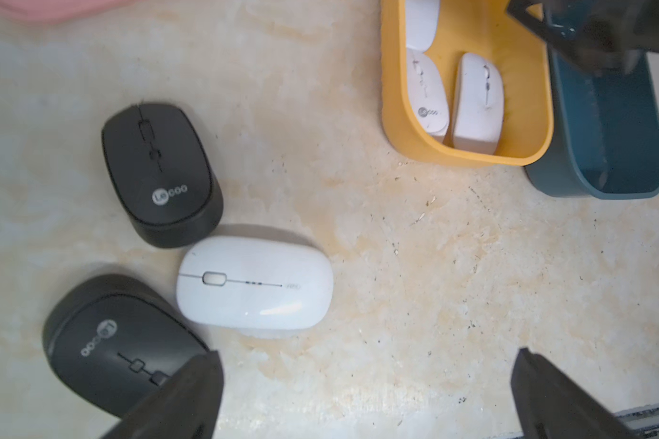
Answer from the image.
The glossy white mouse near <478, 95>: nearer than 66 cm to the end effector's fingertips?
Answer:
yep
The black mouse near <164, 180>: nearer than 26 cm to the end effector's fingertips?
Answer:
yep
